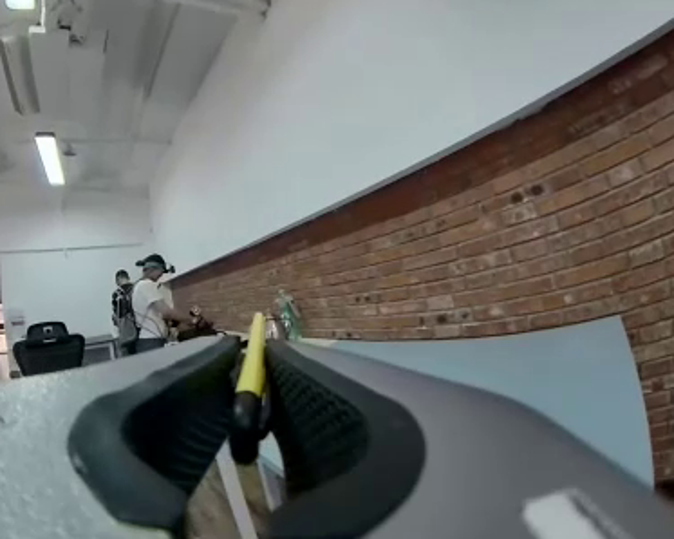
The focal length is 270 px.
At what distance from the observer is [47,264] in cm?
259.0

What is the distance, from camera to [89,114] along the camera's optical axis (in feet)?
4.433

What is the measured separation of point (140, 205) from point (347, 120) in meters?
4.099

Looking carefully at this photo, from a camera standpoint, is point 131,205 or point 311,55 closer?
point 311,55

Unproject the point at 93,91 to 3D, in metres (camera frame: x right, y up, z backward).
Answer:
(-1.673, 1.231, -1.164)

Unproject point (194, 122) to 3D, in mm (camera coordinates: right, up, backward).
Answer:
(-1297, 1382, -2100)

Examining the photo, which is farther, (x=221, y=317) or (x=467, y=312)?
(x=221, y=317)

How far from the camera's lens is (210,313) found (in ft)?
8.968

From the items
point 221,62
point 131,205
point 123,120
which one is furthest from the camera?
point 131,205

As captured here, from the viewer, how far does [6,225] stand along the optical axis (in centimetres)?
211.1

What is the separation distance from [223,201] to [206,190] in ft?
1.165

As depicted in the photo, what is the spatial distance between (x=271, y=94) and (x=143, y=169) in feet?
9.749

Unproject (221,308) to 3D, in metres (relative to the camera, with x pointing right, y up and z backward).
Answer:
(-1.074, -0.405, -2.505)

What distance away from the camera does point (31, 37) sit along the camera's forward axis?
0.556 m

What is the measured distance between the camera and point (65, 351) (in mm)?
1329

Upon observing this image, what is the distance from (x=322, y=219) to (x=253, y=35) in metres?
1.287

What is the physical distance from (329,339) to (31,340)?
196.3 cm

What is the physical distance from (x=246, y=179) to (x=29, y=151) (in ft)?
10.391

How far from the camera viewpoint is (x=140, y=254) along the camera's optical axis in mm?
3549

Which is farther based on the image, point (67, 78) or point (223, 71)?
point (223, 71)

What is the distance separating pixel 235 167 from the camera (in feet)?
5.565

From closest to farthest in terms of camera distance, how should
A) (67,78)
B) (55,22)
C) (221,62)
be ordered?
(55,22)
(67,78)
(221,62)

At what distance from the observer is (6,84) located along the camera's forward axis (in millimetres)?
831
